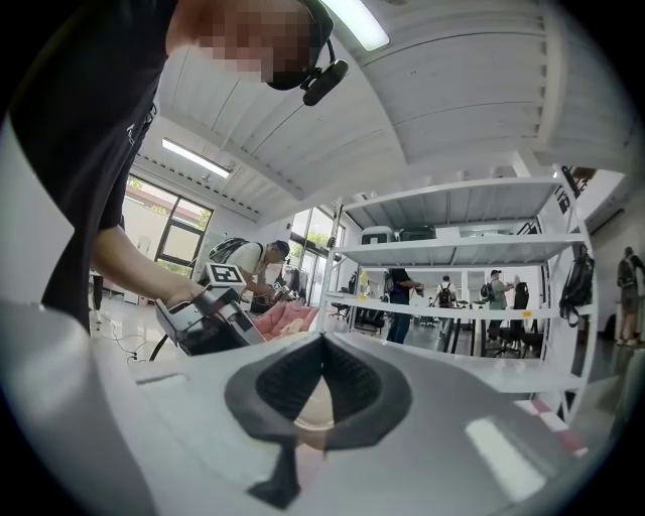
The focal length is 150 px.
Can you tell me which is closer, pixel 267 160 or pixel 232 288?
pixel 232 288

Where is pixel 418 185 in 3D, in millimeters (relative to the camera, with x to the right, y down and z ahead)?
(2062, -1530, 2833)

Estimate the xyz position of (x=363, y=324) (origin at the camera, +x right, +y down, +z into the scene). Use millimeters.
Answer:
(593, 1016, 2139)

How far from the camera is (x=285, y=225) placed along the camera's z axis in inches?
211.45

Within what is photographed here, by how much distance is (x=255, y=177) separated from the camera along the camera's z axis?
2.83m

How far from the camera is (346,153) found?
2029 mm

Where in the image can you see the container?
[315, 407]

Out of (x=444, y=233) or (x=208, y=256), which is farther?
(x=444, y=233)

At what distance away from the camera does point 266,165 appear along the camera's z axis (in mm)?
2479

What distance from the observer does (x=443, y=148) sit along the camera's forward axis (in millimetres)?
1473

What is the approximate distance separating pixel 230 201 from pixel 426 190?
4563 millimetres

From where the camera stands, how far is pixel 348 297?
1.19 m

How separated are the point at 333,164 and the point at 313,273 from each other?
17.762 feet

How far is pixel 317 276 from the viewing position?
738.8 cm

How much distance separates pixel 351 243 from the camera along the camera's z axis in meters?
7.85

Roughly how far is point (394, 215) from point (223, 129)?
9.027ft

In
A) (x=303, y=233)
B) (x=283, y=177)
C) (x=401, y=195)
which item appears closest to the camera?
(x=401, y=195)

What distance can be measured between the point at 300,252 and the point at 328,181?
12.829 ft
